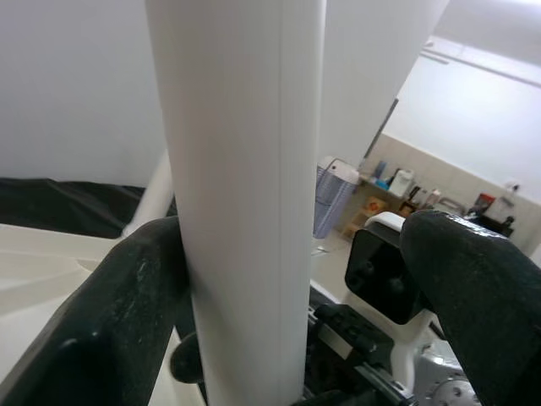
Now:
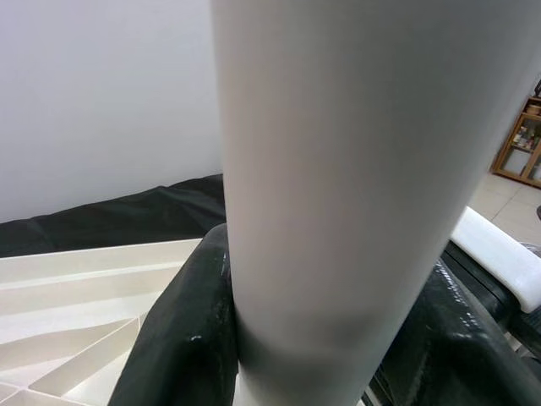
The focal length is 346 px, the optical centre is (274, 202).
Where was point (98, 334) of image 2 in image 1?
out of view
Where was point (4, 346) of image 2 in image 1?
out of view
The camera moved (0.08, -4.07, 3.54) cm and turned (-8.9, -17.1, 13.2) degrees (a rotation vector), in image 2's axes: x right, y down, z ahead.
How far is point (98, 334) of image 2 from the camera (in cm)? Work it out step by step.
Same point in image 1: out of view, so can't triangulate
Depth ≈ 32.9 cm
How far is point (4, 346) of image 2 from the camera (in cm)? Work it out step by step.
Same point in image 1: out of view, so can't triangulate
Depth ≈ 31.2 cm
